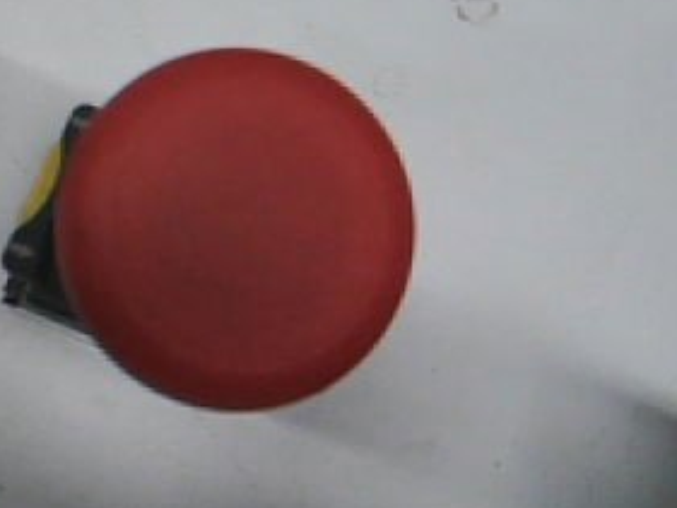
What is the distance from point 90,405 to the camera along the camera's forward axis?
190 millimetres

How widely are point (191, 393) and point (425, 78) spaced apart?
10.5 centimetres

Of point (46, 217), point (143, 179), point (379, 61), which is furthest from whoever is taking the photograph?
point (379, 61)

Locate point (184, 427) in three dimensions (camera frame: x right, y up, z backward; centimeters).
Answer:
(-2.5, -2.8, -19.4)

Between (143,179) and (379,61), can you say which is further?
(379,61)

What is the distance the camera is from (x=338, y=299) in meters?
0.126

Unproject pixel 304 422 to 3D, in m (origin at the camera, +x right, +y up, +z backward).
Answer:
(-0.006, -0.028, -0.200)

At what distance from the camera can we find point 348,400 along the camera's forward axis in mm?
203

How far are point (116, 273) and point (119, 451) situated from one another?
78mm

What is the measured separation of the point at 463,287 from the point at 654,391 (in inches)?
1.63

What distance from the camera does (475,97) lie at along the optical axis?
8.46 inches

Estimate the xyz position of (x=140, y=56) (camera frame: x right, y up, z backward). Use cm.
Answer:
(-3.3, 3.3, -19.7)

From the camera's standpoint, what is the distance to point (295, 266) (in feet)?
0.410

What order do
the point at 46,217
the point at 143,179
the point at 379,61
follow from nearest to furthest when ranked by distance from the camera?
1. the point at 143,179
2. the point at 46,217
3. the point at 379,61

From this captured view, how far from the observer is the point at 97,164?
120mm

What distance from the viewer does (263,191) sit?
0.125 metres

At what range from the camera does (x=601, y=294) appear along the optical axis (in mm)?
219

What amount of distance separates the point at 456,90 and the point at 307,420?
6.5cm

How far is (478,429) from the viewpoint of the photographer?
210 millimetres

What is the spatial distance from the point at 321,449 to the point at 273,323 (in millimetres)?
81

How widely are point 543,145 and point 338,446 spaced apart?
0.066 meters

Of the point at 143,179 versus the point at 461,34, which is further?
the point at 461,34
